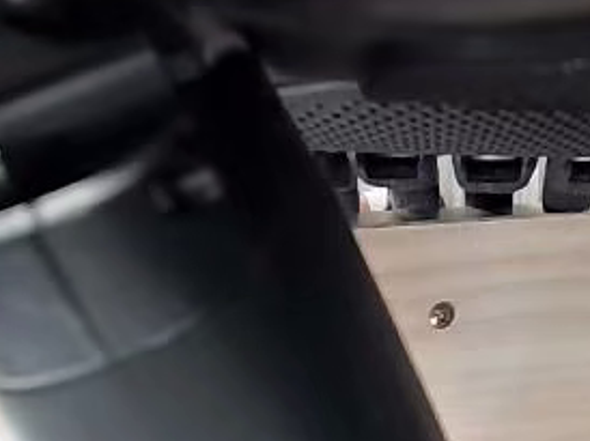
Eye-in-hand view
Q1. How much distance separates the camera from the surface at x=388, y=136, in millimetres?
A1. 75 millimetres.

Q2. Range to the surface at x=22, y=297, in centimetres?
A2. 5.1 centimetres.

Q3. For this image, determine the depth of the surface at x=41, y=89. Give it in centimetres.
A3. 5.5 centimetres.

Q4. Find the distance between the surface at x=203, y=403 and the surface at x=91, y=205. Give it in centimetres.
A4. 1.7 centimetres.

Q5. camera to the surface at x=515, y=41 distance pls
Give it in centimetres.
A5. 5.3 centimetres.

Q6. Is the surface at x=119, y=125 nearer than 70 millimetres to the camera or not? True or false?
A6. True.

